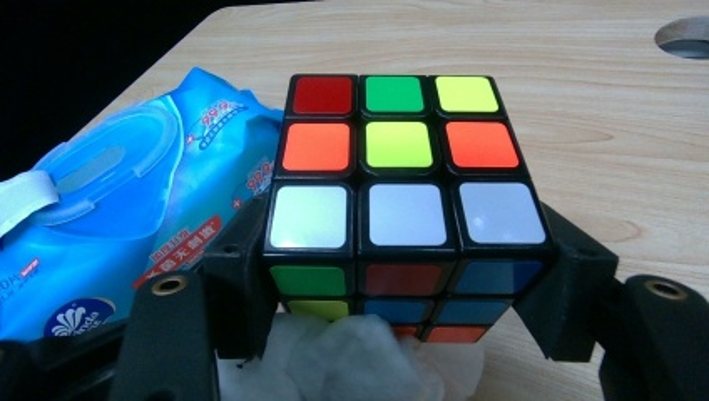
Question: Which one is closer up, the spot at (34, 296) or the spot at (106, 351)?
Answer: In this photo, of the spot at (34, 296) and the spot at (106, 351), the one closer to the camera is the spot at (106, 351).

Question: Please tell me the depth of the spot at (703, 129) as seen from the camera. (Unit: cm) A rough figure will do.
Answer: The distance between the lens and the spot at (703, 129) is 20 centimetres.

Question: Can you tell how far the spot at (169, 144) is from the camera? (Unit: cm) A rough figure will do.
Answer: Measured from the camera, the spot at (169, 144) is 22 centimetres away.

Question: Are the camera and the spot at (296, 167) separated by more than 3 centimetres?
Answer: yes

